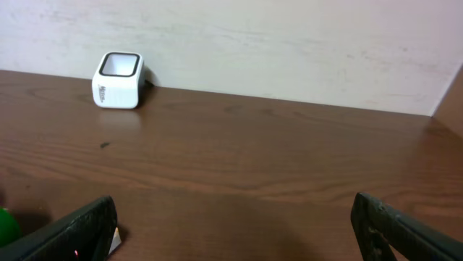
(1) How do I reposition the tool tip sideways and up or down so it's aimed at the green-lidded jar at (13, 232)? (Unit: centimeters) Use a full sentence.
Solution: To face the green-lidded jar at (13, 232) head-on, the hand should translate 19.8 centimetres to the left and 10.3 centimetres down.
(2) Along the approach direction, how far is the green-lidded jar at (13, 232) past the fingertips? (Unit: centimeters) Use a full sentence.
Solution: The approach depth from the fingertips to the green-lidded jar at (13, 232) is about 8.2 centimetres.
